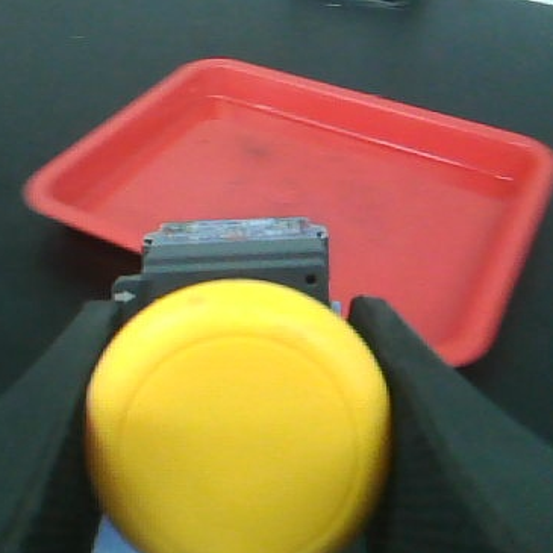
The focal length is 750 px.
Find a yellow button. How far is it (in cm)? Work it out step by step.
Position in the image: (240, 403)
Edge pixels: (88, 418), (390, 418)
Span in pixels = 390 - 88 = 302 px
Physical span: about 3.6 cm
Depth = focal length * physical span / span in pixels = 750 * 3.6 / 302 = 8.9 cm
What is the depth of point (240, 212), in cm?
56.2
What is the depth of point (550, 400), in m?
0.424
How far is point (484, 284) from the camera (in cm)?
45.3
